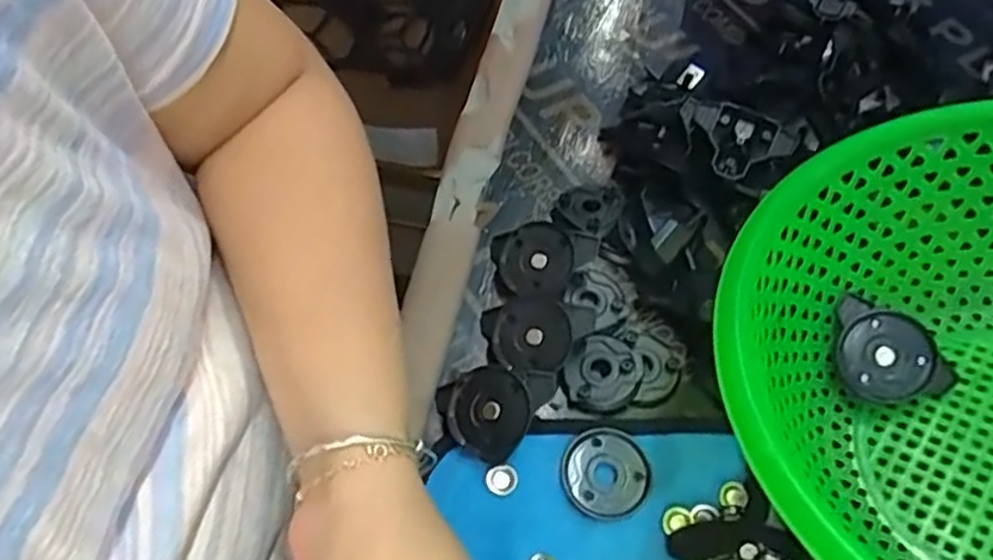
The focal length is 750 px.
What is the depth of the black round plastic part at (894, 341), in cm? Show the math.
Edge pixels: (834, 365), (952, 365)
Physical span ≈ 5.7 cm
Span in pixels = 952 - 834 = 118 px
Distance = focal length * physical span / span in pixels = 750 * 5.7 / 118 = 36.2 cm
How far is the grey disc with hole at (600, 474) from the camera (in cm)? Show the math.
Edge pixels: (605, 427), (605, 520)
Physical span ≈ 4.5 cm
Span in pixels = 520 - 427 = 93 px
Distance = focal length * physical span / span in pixels = 750 * 4.5 / 93 = 36.3 cm
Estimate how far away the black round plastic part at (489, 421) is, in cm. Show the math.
Edge pixels: (491, 366), (491, 465)
Physical span ≈ 4.9 cm
Span in pixels = 465 - 366 = 99 px
Distance = focal length * physical span / span in pixels = 750 * 4.9 / 99 = 37.1 cm
